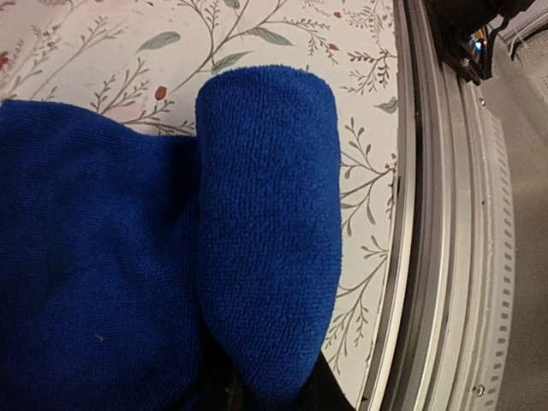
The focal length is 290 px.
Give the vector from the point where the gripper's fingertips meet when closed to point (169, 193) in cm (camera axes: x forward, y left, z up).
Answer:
(1.1, 3.8, 5.5)

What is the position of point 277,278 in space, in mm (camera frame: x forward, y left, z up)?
(69, -2, -19)

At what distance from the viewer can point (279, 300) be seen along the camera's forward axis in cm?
6.8

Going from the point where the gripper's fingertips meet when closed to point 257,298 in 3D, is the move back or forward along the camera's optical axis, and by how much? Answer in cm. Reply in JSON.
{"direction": "back", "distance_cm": 2.5}

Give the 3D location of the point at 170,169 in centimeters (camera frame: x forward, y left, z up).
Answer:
(10.7, 3.8, 1.2)

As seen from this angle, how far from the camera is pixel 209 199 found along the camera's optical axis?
0.250 ft

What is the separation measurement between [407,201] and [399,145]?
0.138 feet

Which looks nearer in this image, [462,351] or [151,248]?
[151,248]

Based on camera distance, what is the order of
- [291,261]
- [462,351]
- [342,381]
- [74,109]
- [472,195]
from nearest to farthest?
[291,261]
[74,109]
[342,381]
[462,351]
[472,195]

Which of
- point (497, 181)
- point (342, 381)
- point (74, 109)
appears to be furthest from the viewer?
point (497, 181)

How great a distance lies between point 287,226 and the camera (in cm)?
7.2

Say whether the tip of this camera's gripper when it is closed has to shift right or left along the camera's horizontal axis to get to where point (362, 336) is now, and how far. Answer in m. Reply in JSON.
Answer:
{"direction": "right", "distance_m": 0.046}

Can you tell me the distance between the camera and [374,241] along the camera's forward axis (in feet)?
0.491

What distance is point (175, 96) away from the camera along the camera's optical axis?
0.128m

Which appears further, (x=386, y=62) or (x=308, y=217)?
(x=386, y=62)

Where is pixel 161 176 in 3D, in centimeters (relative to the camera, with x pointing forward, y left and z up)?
(10.5, 4.2, 0.9)

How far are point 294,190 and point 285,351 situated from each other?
4.0cm

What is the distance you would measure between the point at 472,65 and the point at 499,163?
0.114 metres

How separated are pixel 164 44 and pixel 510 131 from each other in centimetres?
38.2

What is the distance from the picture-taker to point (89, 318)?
0.080m

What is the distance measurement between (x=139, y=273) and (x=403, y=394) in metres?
0.172

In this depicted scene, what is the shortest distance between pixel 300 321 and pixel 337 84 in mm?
149

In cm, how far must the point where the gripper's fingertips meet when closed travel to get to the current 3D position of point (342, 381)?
5.9

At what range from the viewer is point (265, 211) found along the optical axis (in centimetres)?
7.2

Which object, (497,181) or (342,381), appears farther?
(497,181)

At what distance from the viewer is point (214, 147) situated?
0.077 meters

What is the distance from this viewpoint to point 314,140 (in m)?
0.076
